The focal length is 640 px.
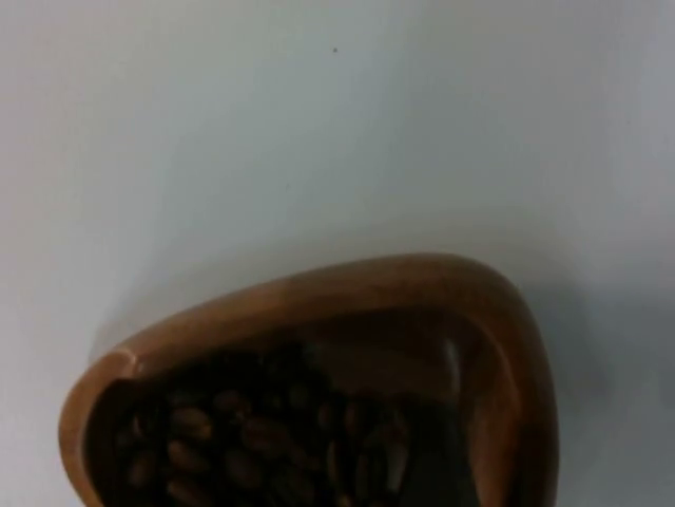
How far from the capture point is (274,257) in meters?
0.144

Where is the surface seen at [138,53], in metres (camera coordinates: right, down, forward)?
(-0.044, -0.049, 0.144)

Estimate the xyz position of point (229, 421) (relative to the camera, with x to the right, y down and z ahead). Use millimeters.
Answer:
(-21, 30, 129)

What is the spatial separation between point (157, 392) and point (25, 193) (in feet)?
0.187

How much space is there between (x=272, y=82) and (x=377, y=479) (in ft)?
0.287

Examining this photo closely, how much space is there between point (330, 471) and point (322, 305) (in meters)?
0.036

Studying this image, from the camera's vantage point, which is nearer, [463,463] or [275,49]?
[463,463]

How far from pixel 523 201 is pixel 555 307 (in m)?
0.024

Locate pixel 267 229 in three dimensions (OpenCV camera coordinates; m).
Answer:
(-0.015, -0.009, 0.144)

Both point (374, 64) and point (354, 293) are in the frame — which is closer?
point (354, 293)

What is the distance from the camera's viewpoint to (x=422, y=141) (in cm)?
14.2

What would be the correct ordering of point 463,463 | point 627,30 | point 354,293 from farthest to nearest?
point 627,30 > point 354,293 > point 463,463

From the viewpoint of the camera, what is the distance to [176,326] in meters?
0.125

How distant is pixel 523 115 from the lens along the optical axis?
0.141 metres

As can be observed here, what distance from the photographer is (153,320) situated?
0.145 metres

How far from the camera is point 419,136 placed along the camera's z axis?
0.142m

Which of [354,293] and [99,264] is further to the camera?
[99,264]

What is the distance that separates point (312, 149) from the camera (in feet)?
0.469

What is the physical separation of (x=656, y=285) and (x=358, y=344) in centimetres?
6.7

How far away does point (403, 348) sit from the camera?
0.126 m

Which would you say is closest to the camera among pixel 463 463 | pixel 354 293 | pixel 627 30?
pixel 463 463

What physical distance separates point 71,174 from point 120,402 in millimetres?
54

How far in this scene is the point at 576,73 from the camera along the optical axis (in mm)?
140
